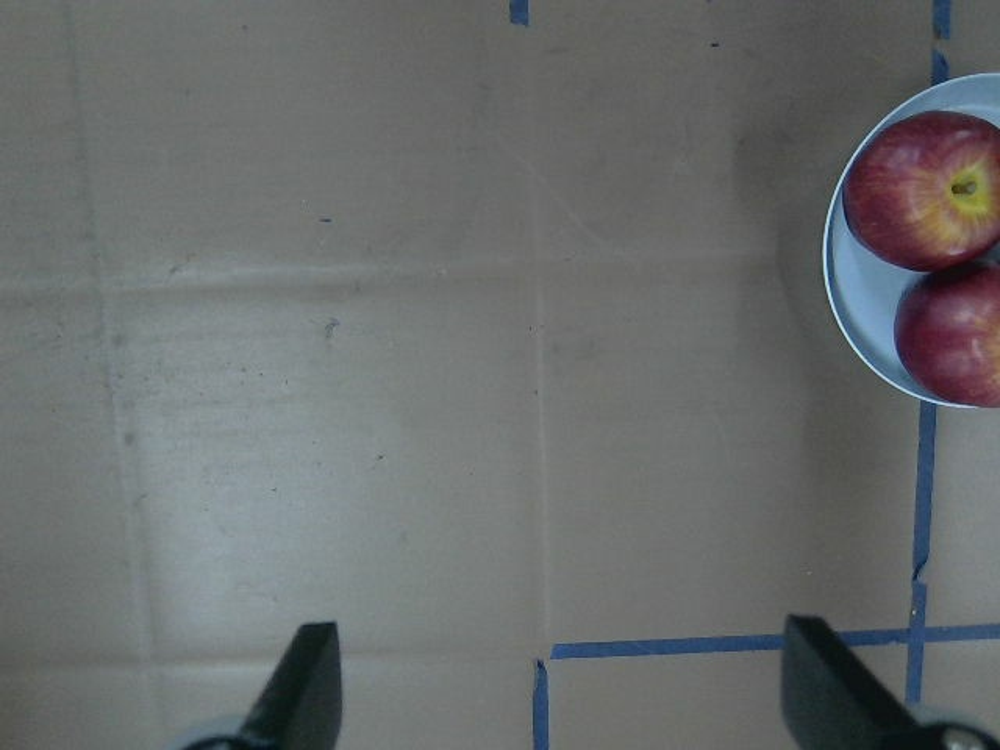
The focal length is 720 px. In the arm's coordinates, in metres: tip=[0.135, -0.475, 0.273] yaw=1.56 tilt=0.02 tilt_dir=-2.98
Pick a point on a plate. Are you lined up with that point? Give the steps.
Plate: at (866, 288)
Spot straight below the gripper: (526, 437)
Gap right in the image ≈ 0.193 m
Gap up in the image ≈ 0.085 m
Image right, in the arm's axes = (cos(yaw), sin(yaw)) = (cos(1.56), sin(1.56)) = (0.011, 1.000)
Image up, in the arm's axes = (-sin(yaw), cos(yaw)) = (-1.000, 0.011)
Move = gap right × image right + gap up × image up = 0.193 × (0.011, 1.000) + 0.085 × (-1.000, 0.011) = (-0.083, 0.194) m
New position = tip + move = (0.135, -0.475) + (-0.083, 0.194) = (0.052, -0.281) m
Length of the move = √((-0.083)² + 0.194²) = 0.211 m
Lined up (within 0.02 m)? 0.211 ≥ 0.02, so no
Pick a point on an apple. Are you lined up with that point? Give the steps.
Apple: at (922, 188)
Spot straight below the gripper: (526, 437)
Gap right in the image ≈ 0.190 m
Gap up in the image ≈ 0.131 m
Image right, in the arm's axes = (cos(yaw), sin(yaw)) = (cos(1.56), sin(1.56)) = (0.011, 1.000)
Image up, in the arm's axes = (-sin(yaw), cos(yaw)) = (-1.000, 0.011)
Move = gap right × image right + gap up × image up = 0.190 × (0.011, 1.000) + 0.131 × (-1.000, 0.011) = (-0.129, 0.191) m
New position = tip + move = (0.135, -0.475) + (-0.129, 0.191) = (0.006, -0.284) m
Length of the move = √((-0.129)² + 0.191²) = 0.230 m
Lined up (within 0.02 m)? 0.230 ≥ 0.02, so no
